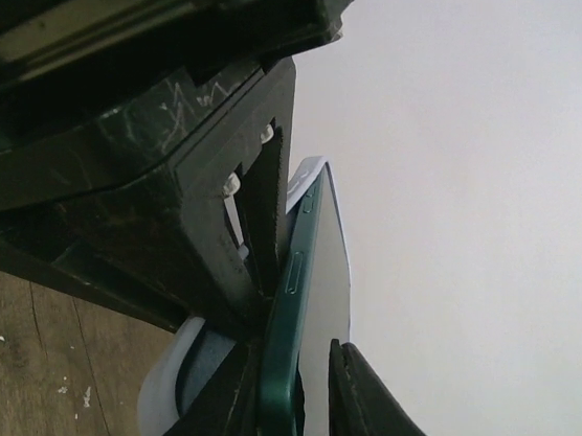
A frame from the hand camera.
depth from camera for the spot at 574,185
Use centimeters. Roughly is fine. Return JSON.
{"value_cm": 39}

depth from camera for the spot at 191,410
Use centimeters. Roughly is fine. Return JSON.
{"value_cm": 7}

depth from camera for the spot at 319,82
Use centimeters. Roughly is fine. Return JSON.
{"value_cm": 54}

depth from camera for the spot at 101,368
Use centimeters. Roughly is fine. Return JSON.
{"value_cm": 33}

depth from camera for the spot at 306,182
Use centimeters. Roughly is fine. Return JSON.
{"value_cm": 15}

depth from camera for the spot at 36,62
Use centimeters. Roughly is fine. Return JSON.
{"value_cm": 5}

